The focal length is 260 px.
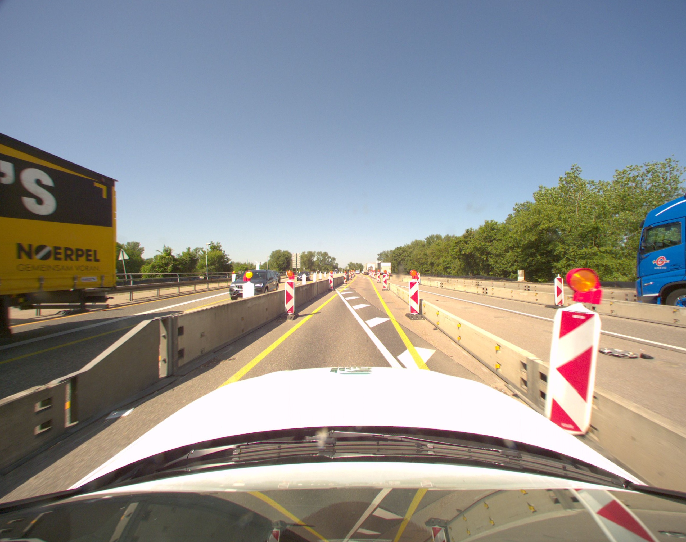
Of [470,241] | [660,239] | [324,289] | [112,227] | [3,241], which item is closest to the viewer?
[3,241]

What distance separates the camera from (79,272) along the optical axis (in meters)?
6.11

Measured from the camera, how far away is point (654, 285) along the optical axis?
8015mm

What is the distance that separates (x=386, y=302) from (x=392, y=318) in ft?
14.3

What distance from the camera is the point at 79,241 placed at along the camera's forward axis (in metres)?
6.11

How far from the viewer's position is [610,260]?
23.9 meters

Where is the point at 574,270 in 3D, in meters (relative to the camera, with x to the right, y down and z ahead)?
(22.47, 0.10, 25.48)

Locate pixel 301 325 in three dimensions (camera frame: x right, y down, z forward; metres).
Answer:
(-1.29, 1.55, 7.18)

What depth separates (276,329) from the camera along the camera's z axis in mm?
6732

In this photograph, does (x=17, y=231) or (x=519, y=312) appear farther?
(x=519, y=312)

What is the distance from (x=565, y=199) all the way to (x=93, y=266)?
3772cm

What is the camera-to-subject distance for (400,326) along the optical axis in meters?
7.02

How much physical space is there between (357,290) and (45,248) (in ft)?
53.1

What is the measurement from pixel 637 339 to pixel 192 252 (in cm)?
3131

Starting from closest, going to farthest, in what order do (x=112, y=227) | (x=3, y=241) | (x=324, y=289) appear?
(x=3, y=241)
(x=112, y=227)
(x=324, y=289)

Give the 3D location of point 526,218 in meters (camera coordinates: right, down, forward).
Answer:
(19.14, -5.44, 27.56)

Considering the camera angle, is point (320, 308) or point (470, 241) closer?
point (320, 308)

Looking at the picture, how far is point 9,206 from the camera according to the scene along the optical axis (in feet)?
15.7

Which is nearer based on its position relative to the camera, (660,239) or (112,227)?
(112,227)

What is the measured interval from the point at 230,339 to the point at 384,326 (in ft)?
12.7

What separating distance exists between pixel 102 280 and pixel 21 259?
1814 millimetres

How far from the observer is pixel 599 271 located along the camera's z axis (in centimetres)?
2319

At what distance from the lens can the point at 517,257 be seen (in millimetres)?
33805
